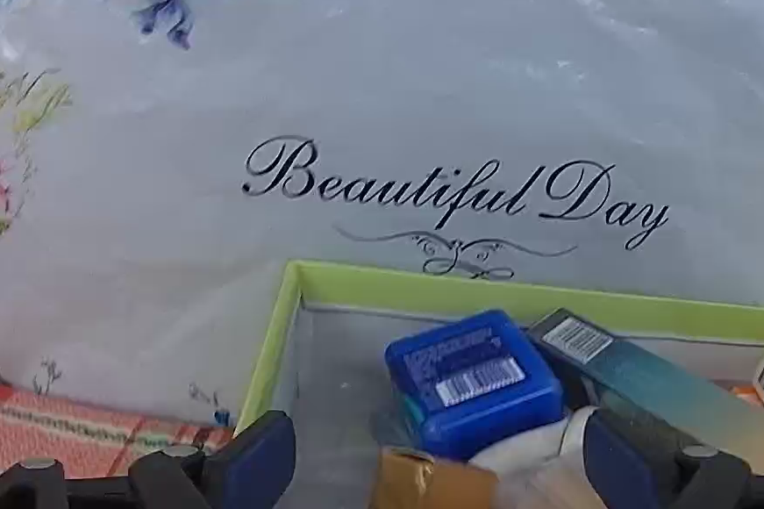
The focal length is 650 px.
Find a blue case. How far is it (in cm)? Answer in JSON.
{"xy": [474, 383], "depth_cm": 22.9}
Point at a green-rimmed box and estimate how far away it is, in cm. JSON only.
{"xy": [712, 340], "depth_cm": 27.9}
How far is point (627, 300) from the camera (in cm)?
27.1
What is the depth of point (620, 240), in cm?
26.3
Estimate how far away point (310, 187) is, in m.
0.25
